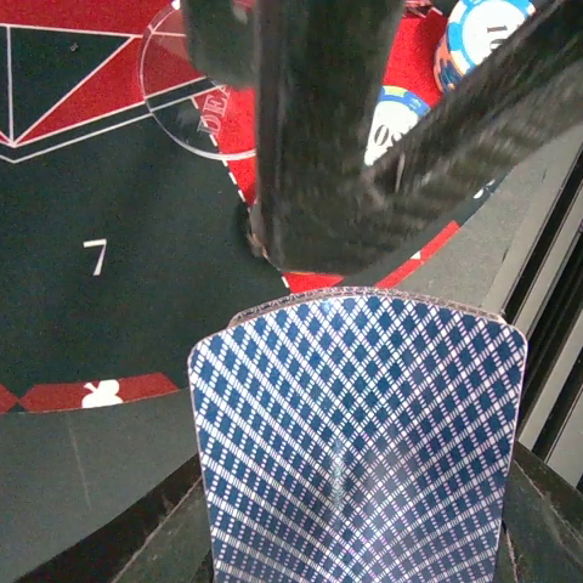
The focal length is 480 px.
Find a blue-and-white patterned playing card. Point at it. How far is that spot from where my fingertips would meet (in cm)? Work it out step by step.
Where the fingertips would meet: at (367, 459), depth ≈ 9.6 cm
Blue-and-white patterned playing card: at (356, 409), depth ≈ 8.2 cm
Ahead = object depth - fingertip depth = 8.2 - 9.6 = -1.4 cm
Right of the fingertips ≈ -0.2 cm
Down from the fingertips ≈ -1.3 cm
Straight-line distance = √(ahead² + right² + down²) = √((-1.4)² + (-0.2)² + (-1.3)²) = 1.9 cm
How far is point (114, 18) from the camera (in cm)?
17.6
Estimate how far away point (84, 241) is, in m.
0.179
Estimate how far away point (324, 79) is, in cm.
4.4
